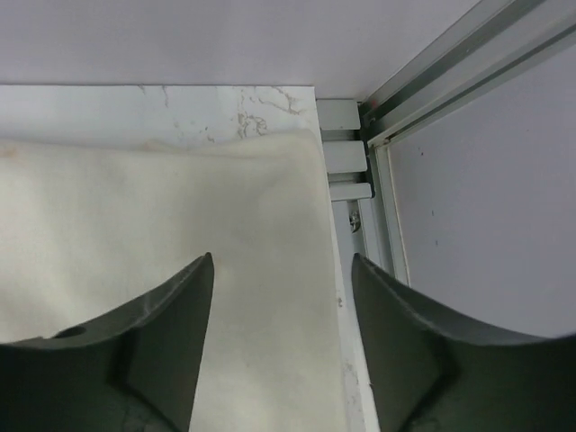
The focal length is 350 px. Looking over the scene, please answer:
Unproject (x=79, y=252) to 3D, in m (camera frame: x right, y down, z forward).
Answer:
(-0.093, 0.016, 0.157)

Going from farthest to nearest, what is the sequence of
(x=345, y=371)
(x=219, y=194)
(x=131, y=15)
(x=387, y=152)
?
(x=387, y=152) > (x=345, y=371) > (x=219, y=194) > (x=131, y=15)

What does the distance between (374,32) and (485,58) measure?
5.4 cm

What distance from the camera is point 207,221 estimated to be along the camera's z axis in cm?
17.5

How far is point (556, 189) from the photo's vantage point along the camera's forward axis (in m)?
0.153

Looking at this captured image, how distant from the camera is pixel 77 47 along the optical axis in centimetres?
14.8

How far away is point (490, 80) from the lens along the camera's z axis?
173 millimetres

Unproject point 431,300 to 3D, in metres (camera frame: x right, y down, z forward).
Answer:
(0.040, 0.023, 0.097)

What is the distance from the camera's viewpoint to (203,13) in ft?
0.453

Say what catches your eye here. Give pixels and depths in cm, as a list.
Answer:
- cream t-shirt [135,216]: 16.5 cm

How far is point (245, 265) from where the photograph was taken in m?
0.180

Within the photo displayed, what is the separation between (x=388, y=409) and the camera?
0.100 meters

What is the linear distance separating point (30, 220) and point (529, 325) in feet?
0.786

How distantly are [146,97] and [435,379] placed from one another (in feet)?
0.603

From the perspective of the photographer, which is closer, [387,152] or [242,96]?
[242,96]

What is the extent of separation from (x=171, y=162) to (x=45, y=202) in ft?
0.189

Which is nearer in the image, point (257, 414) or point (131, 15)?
point (131, 15)

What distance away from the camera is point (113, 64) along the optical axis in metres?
0.164
